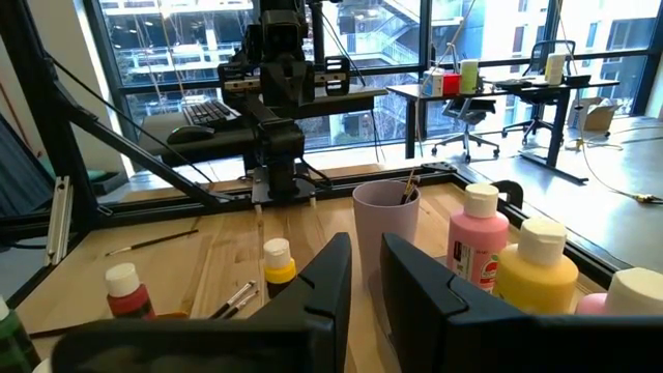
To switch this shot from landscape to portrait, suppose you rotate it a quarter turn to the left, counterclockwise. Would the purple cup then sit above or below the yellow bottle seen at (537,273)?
below
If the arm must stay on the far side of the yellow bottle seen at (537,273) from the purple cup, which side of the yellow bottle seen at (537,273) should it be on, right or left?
right
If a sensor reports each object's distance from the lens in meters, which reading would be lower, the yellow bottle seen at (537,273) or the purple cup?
the yellow bottle
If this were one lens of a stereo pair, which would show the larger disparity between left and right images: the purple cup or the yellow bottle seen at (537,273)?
the yellow bottle
